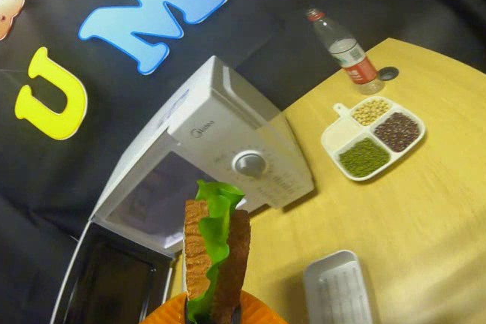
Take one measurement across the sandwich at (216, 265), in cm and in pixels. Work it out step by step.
Actual span ≈ 3.1 cm
Edges: (184, 265), (246, 265)
Span in the image = 246 - 184 = 62 px
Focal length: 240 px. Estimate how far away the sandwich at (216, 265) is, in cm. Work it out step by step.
Depth = focal length · actual span / span in the image = 240 · 3.1 / 62 = 12.0 cm
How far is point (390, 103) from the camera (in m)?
0.296
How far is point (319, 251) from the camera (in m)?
0.312
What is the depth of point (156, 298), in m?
0.507
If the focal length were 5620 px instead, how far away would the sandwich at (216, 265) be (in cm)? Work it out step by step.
Depth = focal length · actual span / span in the image = 5620 · 3.1 / 62 = 281.0 cm
